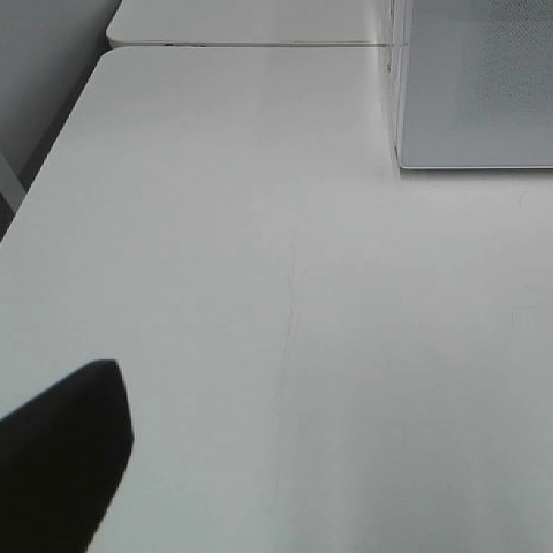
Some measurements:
Seen from the wrist camera, the microwave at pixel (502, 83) is offset from the fingertips by 12.2cm right.
Along the gripper's pointing direction, the microwave lies ahead of the fingertips by 38.3cm.
